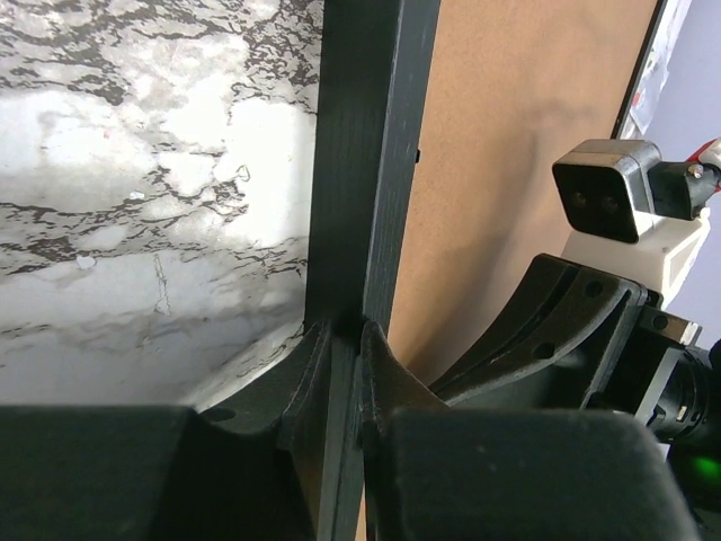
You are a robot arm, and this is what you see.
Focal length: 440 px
The picture puts the point at (x=700, y=28) at a depth of 0.567 m.
The point at (x=10, y=185) has a depth from the camera of 0.079 m.
The segment joining the point at (x=10, y=185) and the point at (x=126, y=136) has a length of 0.023 m.
